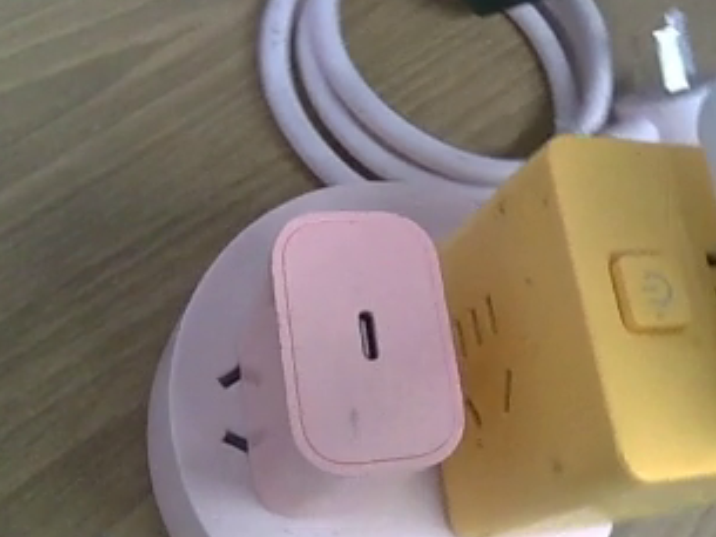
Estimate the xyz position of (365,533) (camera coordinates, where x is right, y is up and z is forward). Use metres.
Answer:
(0.002, -0.050, 0.175)

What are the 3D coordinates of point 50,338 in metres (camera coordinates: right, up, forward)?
(-0.063, -0.015, 0.201)

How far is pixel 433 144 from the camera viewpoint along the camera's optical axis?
236mm

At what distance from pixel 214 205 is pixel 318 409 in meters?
0.10

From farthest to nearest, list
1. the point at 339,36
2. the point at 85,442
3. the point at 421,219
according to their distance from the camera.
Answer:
the point at 339,36
the point at 421,219
the point at 85,442

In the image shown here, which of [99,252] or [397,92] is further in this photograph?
[397,92]

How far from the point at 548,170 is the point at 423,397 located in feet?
0.14

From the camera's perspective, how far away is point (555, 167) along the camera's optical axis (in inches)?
5.72

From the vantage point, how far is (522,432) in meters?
0.15

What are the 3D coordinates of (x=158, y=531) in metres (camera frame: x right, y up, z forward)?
(-0.040, -0.053, 0.192)

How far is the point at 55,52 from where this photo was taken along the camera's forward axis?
0.23 metres

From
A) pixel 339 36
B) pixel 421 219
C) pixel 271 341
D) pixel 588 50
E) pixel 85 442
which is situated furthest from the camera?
pixel 588 50

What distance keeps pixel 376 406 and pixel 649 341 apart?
4.3 cm

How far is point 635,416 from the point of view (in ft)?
0.43

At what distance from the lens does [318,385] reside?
0.453ft

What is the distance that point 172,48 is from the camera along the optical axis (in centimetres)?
23.8

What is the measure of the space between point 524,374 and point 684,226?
36 mm

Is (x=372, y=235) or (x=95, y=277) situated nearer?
(x=372, y=235)

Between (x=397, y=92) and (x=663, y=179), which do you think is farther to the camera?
(x=397, y=92)

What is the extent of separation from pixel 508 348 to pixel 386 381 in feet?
0.09

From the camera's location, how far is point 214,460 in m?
0.17

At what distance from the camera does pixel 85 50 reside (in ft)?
0.75
